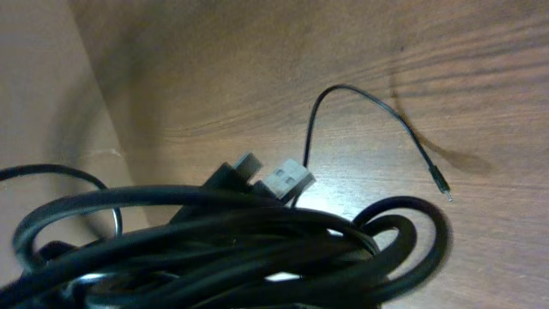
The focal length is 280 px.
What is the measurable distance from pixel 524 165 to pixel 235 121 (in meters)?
0.297

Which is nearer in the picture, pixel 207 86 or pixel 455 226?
pixel 455 226

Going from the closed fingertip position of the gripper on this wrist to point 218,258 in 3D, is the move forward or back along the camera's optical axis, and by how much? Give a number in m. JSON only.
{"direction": "back", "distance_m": 0.017}

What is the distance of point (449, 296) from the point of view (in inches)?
9.76

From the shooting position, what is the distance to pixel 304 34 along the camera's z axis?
10.37 inches

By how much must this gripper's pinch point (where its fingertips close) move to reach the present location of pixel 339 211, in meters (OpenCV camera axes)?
(0.074, 0.028, 0.209)

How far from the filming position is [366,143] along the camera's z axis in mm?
255

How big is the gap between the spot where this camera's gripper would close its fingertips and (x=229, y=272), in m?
0.024

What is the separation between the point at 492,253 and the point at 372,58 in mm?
178

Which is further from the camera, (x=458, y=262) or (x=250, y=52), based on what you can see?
(x=250, y=52)

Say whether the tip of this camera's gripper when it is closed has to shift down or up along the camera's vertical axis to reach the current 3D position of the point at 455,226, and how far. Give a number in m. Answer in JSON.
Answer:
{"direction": "down", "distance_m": 0.024}

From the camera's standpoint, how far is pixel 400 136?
9.15 inches

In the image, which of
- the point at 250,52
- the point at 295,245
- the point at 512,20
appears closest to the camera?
the point at 295,245

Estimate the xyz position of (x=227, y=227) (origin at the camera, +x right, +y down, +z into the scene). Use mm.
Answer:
(-14, 24, 91)

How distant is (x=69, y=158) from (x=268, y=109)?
63.2cm

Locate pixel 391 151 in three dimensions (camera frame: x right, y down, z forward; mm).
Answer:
(104, -2, 241)

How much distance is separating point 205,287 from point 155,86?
51.3 centimetres

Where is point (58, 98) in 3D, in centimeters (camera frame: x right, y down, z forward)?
(-53.5, -14.0, 69.1)

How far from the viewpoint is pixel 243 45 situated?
0.324 metres

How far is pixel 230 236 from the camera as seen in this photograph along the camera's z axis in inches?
3.60

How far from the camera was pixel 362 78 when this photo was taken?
0.239 m

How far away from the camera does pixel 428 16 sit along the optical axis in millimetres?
192

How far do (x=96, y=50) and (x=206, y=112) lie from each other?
449mm

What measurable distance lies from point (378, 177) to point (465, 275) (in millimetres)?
105

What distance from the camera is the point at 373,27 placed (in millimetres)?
218

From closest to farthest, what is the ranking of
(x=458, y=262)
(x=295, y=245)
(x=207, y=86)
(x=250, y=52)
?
(x=295, y=245), (x=458, y=262), (x=250, y=52), (x=207, y=86)

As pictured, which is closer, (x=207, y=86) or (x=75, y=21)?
(x=207, y=86)
